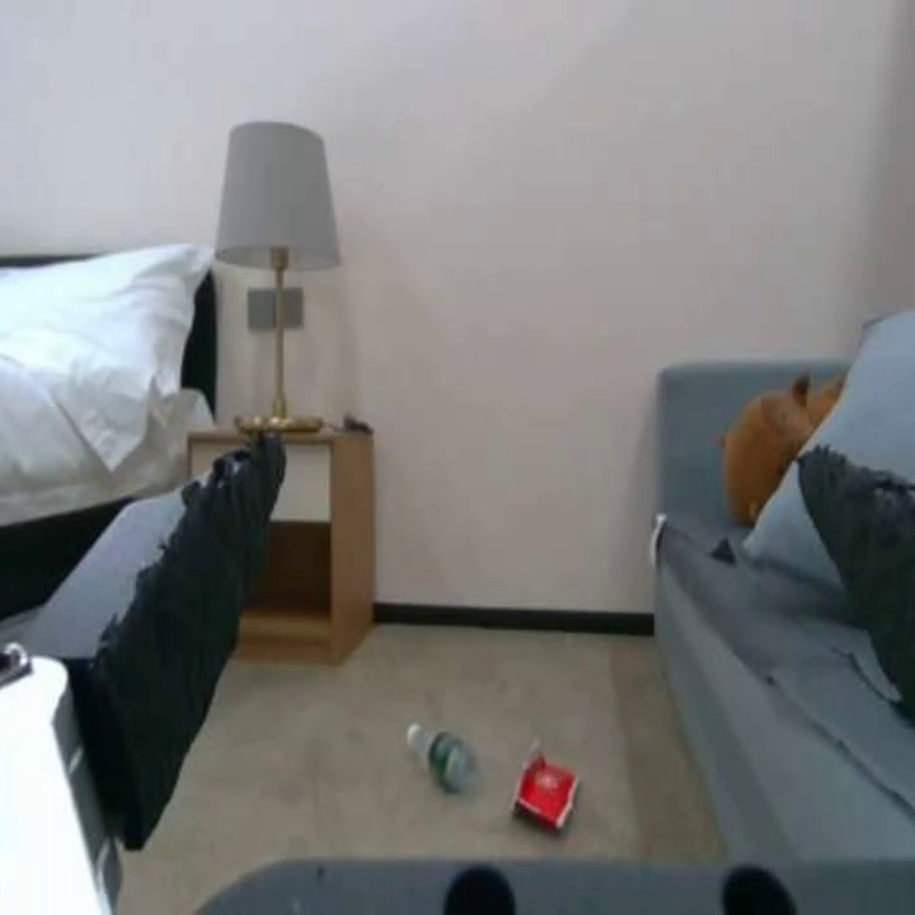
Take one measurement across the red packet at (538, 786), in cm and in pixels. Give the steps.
Real size ≈ 9.1 cm
Opposite edges: (519, 778), (573, 801)
Size in pixels = √((573 - 519)² + (801 - 778)²) = 59 px
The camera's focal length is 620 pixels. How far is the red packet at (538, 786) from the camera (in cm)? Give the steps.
Depth = focal length · real size / size in pixels = 620 · 9.1 / 59 = 95.6 cm
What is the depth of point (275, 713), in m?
1.314
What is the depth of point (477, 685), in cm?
144.7
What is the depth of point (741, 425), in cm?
129.5
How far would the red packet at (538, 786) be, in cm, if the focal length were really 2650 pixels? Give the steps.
Depth = focal length · real size / size in pixels = 2650 · 9.1 / 59 = 408.7 cm
